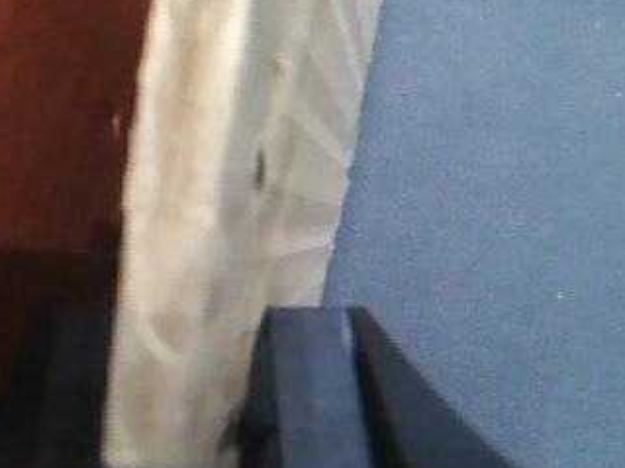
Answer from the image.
Looking through the camera, the crumpled box wall at (238, 65) is about 3 inches away.
Looking through the camera, the spot at pixel (616, 374) is about 23 inches away.
Looking through the camera, the spot at pixel (65, 83) is about 5 inches away.
Looking through the camera, the spot at pixel (392, 130) is about 27 inches away.
Looking through the camera, the spot at pixel (618, 298) is about 24 inches away.
Looking through the camera, the spot at pixel (586, 425) is about 22 inches away.
